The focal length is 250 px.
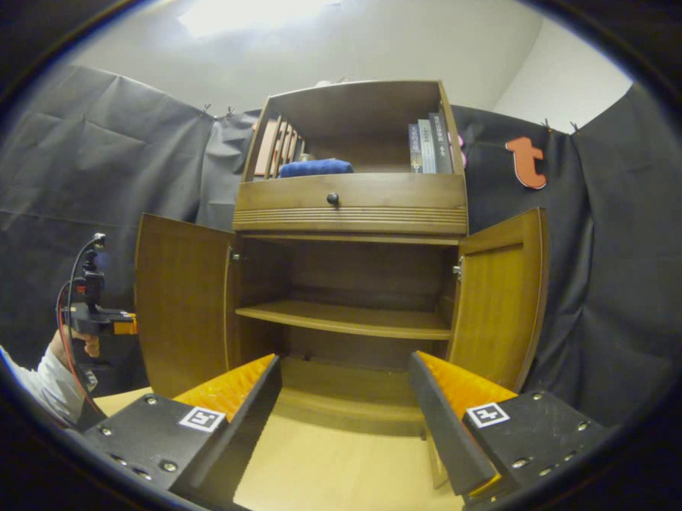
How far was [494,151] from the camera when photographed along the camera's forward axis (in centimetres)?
77.9

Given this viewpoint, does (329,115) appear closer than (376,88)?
No

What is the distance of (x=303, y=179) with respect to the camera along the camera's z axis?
0.534 metres

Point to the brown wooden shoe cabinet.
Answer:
(349, 206)

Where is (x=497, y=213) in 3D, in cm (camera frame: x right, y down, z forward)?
(59.2, -18.1, 77.1)

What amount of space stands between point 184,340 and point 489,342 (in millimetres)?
555

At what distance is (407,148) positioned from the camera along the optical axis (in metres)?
0.854

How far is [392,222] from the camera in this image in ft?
1.553

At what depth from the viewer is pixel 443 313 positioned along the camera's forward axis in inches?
24.06

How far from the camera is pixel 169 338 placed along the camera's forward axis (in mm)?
371

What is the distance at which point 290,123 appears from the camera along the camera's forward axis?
2.693ft

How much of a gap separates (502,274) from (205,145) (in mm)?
1218

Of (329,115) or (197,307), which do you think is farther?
(329,115)

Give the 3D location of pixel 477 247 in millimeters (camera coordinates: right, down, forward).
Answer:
(217, -14, 345)

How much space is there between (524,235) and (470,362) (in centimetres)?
23.7

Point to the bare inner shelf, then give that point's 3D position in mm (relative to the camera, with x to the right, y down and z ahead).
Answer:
(342, 319), at (3, 182, 585)

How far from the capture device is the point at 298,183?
1.756 ft

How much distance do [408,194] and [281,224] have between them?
0.943ft
